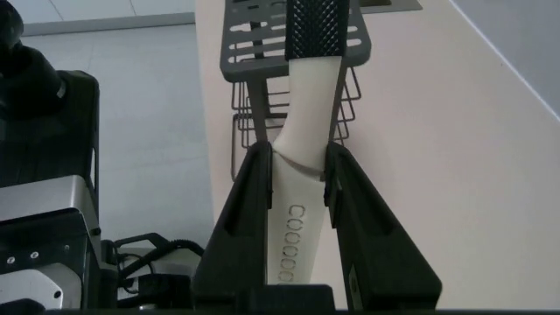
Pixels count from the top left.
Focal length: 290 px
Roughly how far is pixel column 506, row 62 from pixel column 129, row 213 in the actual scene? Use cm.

118 cm.

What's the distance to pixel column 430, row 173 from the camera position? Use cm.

36 cm.

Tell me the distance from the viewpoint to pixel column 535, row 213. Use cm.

33 cm.

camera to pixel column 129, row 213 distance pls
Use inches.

42 in.

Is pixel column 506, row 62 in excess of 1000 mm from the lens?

Nope.

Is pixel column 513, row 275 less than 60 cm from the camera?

Yep.

